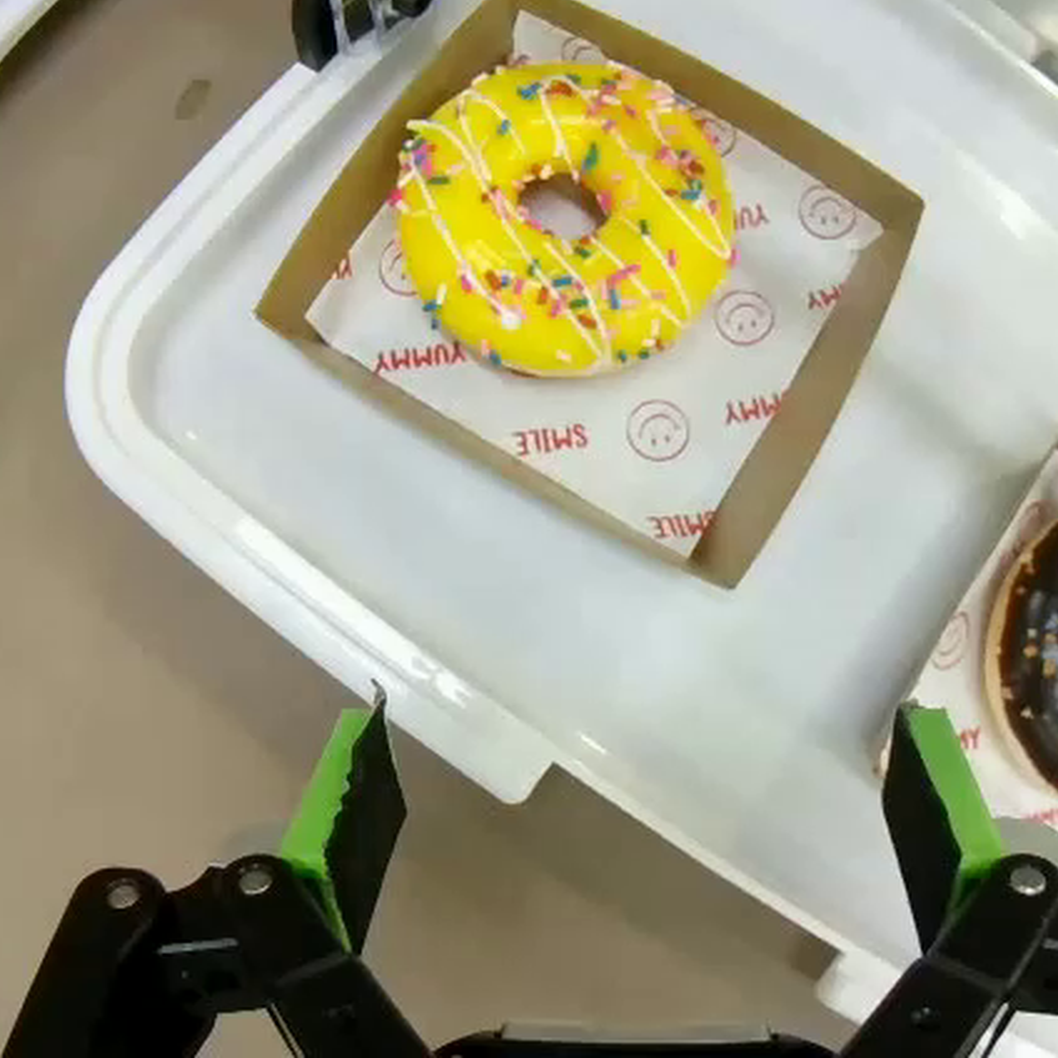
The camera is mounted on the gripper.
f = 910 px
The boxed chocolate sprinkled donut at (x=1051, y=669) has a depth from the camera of 9.0 in.
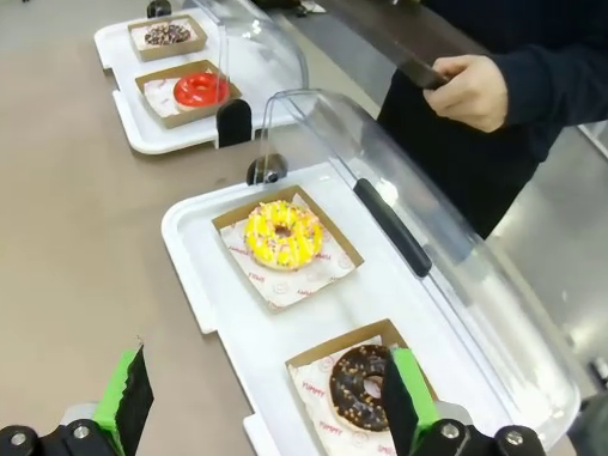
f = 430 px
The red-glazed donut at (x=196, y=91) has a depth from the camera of 26.5 in.
